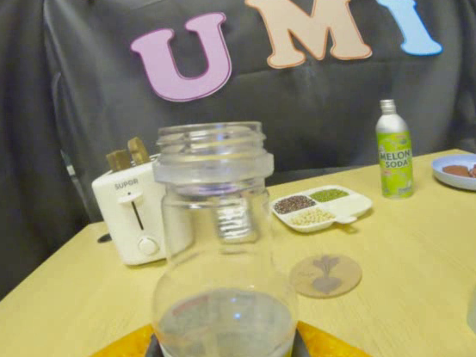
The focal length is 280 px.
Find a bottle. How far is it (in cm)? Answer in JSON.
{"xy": [224, 280], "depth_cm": 9.5}
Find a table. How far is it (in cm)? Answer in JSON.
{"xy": [433, 280], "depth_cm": 23.9}
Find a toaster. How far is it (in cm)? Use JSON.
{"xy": [132, 221], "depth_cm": 40.3}
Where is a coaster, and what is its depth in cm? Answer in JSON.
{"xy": [325, 273], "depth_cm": 30.4}
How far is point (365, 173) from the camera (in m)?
0.599
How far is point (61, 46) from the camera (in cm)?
63.4
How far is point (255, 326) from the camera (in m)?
0.094
